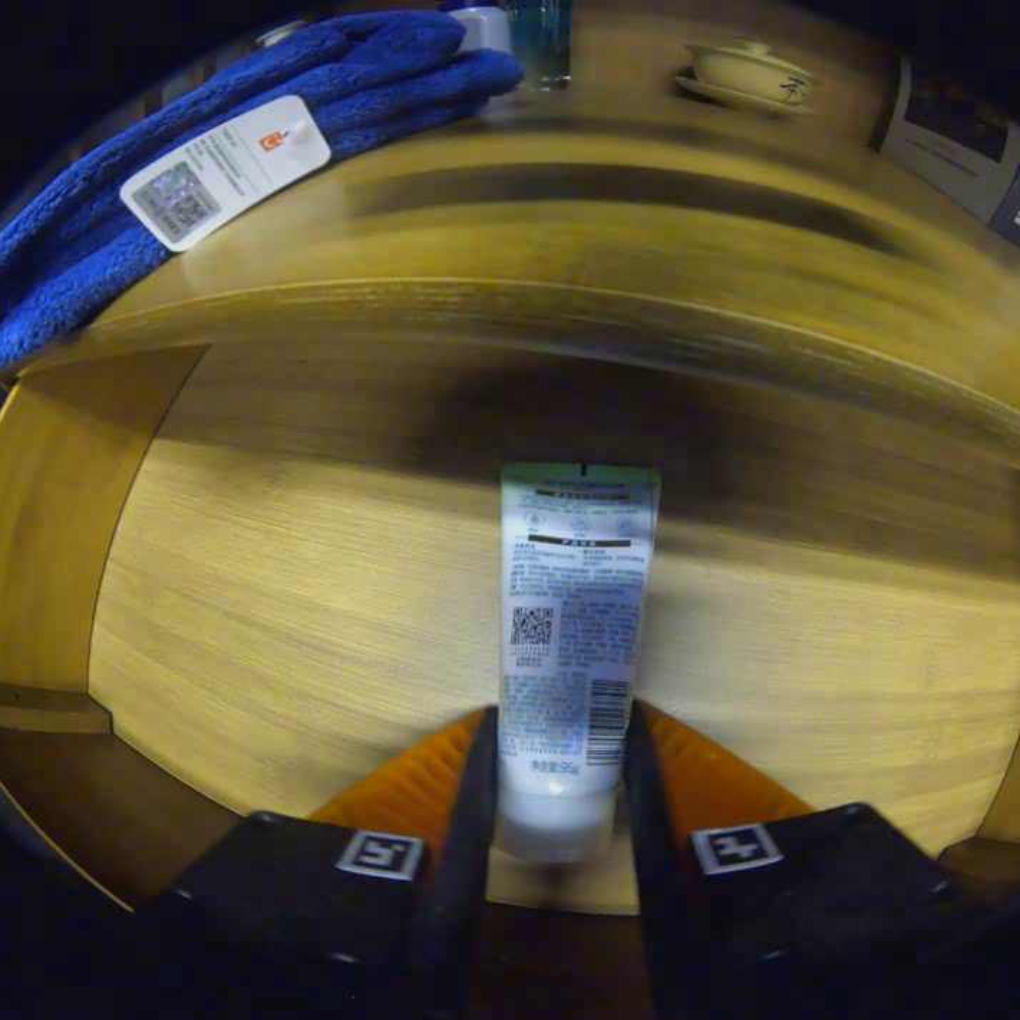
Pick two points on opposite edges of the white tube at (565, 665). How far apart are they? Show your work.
Actual span ≈ 3.6 cm
Edges: (501, 663), (635, 668)
Span in pixels = √((635 − 501)² + (668 − 663)²) = 134 px
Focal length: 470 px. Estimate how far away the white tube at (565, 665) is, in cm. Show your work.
Depth = focal length × actual span ÷ span in pixels = 470 × 3.6 ÷ 134 = 12.6 cm
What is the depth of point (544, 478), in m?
0.126
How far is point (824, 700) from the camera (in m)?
0.150
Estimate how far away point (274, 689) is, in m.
0.150
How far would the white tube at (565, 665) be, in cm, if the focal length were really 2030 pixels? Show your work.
Depth = focal length × actual span ÷ span in pixels = 2030 × 3.6 ÷ 134 = 54.5 cm
